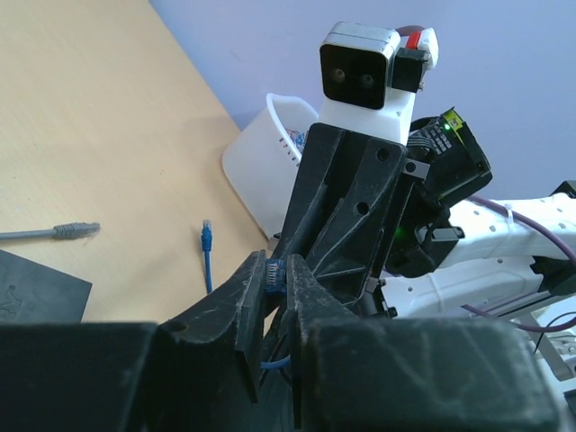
I'd like the distance from the camera to the surface at (160, 337). In mm, please.
Answer:
About 40 mm.
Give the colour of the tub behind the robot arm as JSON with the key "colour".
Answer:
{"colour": "white"}
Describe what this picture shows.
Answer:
A robot arm with a black gripper works over a wooden table with network cables, a flat dark box and a white tub.
Tell me if the grey connector located at (76, 230) is beyond 500 mm from the camera.
Answer:
No.
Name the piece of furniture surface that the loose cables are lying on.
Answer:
a wooden tabletop
